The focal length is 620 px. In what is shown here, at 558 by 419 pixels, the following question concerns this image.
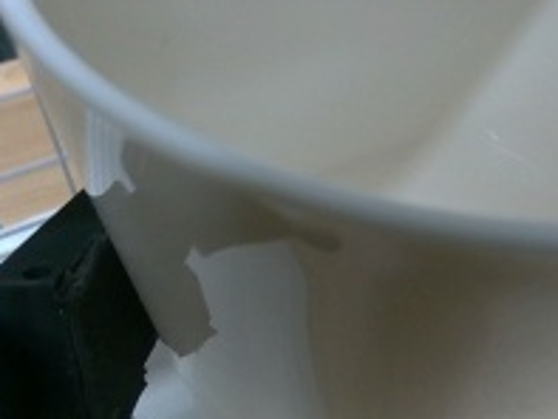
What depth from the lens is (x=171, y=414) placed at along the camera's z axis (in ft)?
0.557

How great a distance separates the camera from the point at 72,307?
2.83 inches

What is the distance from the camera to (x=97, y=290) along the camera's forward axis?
76 mm

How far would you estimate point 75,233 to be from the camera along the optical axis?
0.081 m

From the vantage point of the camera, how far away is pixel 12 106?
0.946 feet

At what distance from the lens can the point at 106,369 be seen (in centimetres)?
7.9

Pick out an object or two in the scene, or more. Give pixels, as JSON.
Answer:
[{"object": "empty paper cup", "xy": [460, 301]}]

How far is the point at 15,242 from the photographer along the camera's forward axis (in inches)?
8.30
